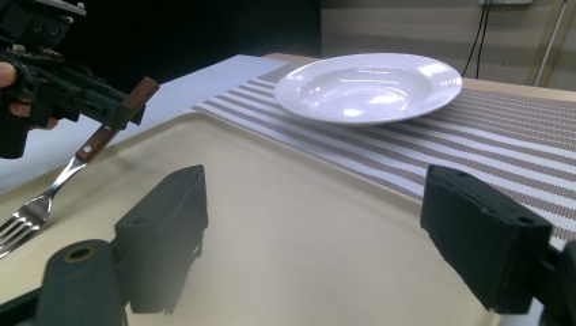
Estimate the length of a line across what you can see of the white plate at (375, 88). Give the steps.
Real span ≈ 20.3 cm
Edges: (276, 88), (461, 88)
Apparent span = 461 − 276 = 185 px
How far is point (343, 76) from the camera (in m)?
0.42
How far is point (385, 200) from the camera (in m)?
0.22
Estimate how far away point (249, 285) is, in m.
0.18
